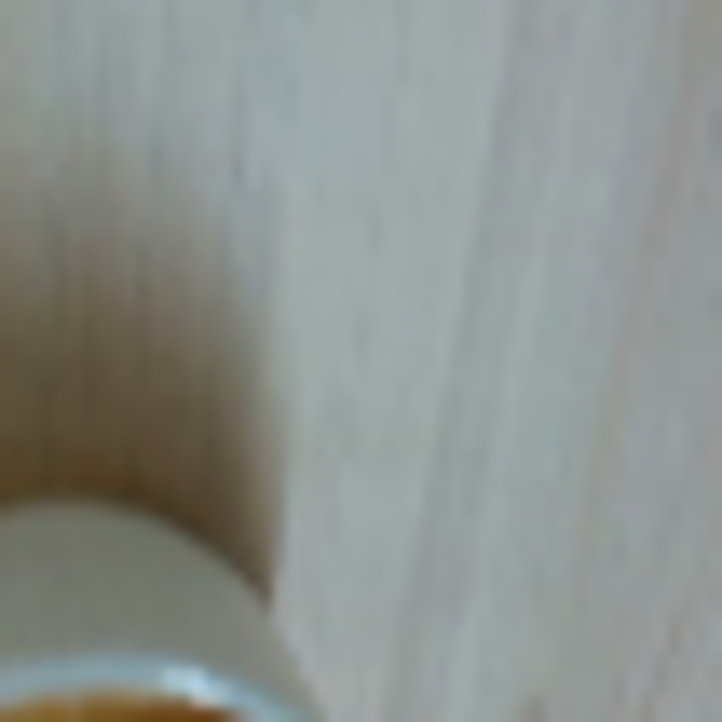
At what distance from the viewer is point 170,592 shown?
0.840 feet

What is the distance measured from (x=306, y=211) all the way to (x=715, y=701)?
11.9 centimetres

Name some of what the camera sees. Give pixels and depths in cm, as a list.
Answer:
- bowl [34,674]: 23.7 cm

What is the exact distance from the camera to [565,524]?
30.0cm

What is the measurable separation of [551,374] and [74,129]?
0.088 m

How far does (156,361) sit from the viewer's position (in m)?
0.267

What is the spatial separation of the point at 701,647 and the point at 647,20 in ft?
0.328

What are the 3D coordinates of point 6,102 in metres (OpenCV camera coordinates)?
(-0.051, -0.028, 0.242)

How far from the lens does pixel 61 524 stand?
0.868 feet

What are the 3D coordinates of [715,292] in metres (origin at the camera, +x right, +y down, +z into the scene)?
(0.058, -0.008, 0.285)

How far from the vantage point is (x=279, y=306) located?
268mm

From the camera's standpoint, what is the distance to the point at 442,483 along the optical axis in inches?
11.43

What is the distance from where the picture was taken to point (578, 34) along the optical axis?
0.259 meters

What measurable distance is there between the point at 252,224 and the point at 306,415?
0.029 m

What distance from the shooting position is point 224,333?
0.878 feet
